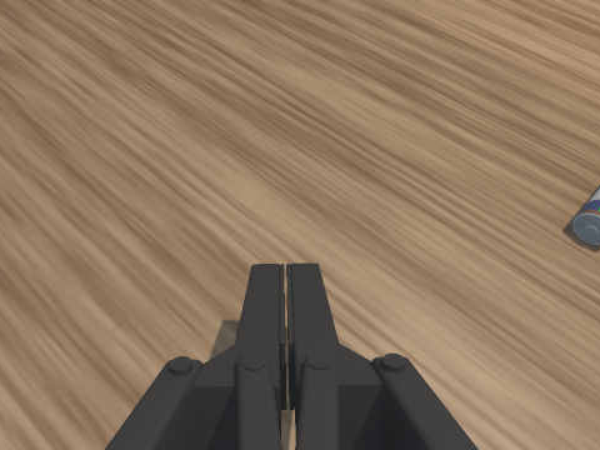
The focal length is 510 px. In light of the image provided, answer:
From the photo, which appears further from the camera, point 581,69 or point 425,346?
point 581,69

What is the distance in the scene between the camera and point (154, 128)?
0.224 m

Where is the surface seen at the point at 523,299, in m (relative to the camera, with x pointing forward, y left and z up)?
(0.184, -0.078, -0.026)

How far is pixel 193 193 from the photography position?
0.203 metres

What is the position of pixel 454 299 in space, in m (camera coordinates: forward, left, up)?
(0.182, -0.054, -0.026)

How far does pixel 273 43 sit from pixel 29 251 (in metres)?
0.160

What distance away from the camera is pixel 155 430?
0.088m

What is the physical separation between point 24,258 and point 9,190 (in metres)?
0.035

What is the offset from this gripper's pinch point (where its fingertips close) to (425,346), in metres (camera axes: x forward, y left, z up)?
(0.017, -0.046, -0.020)

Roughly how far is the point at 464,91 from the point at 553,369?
0.139 m

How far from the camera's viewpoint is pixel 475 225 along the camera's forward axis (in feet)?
0.664

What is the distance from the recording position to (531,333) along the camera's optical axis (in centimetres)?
17.6

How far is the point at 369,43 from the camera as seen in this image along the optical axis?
10.71 inches

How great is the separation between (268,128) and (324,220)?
0.056 m

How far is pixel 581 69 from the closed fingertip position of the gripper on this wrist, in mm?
212

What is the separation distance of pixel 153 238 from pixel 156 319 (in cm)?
3.4

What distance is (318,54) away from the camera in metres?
0.264

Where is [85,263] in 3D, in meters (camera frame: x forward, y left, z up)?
(0.181, 0.077, -0.014)

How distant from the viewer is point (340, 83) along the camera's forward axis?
0.822 ft

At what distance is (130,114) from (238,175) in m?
0.062

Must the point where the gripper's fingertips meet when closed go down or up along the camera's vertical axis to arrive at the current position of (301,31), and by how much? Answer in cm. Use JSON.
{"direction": "up", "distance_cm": 12.4}

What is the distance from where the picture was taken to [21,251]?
0.182 meters
